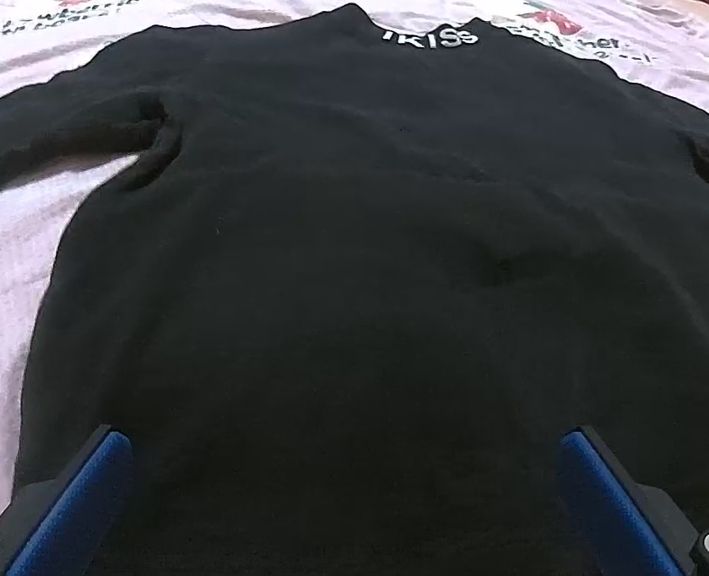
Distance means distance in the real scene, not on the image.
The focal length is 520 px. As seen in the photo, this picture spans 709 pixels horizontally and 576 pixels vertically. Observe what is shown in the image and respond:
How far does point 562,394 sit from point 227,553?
0.134 metres

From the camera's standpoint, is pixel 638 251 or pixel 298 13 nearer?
pixel 638 251

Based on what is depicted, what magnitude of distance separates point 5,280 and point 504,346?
223 millimetres

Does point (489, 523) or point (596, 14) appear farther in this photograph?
point (596, 14)

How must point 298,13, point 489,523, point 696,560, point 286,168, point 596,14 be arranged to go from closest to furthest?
point 696,560 → point 489,523 → point 286,168 → point 298,13 → point 596,14

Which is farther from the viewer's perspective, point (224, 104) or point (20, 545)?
point (224, 104)

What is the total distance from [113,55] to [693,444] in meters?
0.440

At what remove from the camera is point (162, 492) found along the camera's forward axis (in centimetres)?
15.4

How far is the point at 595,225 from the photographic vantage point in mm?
256

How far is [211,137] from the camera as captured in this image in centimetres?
27.5

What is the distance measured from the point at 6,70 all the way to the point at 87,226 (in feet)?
0.974

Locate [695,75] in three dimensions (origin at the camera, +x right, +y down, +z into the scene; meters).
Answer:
(0.401, -0.249, 0.477)

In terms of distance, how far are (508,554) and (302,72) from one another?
0.325 metres

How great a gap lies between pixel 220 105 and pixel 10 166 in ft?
0.440

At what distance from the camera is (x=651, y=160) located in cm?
32.4

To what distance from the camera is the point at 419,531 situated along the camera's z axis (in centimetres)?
15.5

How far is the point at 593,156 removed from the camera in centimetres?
31.3

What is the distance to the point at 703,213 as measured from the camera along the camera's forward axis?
0.933 ft

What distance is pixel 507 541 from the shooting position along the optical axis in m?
0.153

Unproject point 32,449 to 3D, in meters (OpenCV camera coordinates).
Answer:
(-0.112, 0.057, 0.150)

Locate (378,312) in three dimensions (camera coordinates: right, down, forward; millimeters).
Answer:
(9, 9, 201)

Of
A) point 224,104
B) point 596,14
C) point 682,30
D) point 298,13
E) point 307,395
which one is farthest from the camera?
point 682,30

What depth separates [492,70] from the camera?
392 mm
